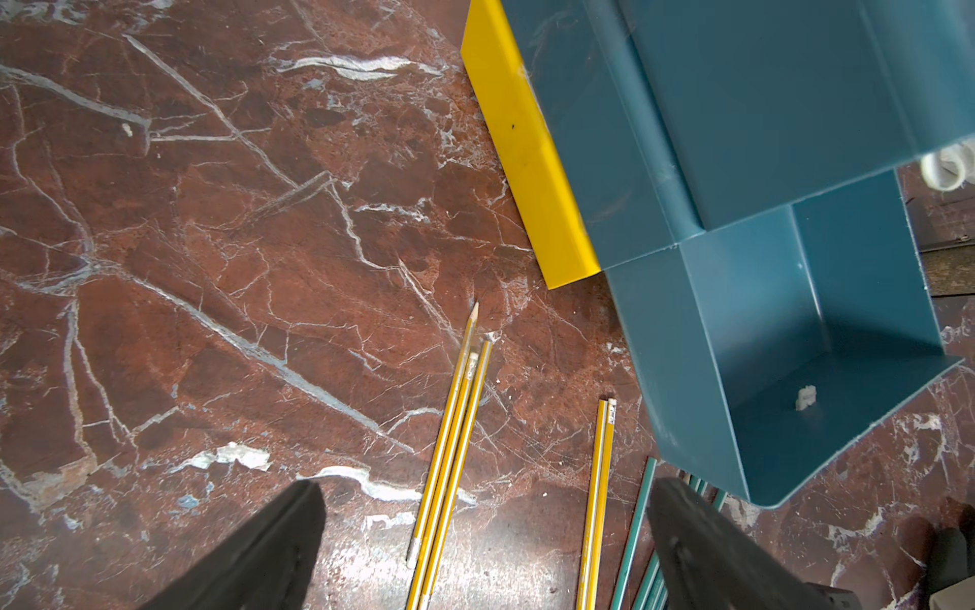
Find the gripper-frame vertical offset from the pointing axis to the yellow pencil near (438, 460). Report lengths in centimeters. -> down 11.8 cm
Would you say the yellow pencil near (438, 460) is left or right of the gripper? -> left
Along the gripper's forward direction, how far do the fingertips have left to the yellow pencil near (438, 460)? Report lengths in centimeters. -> 11.1 cm
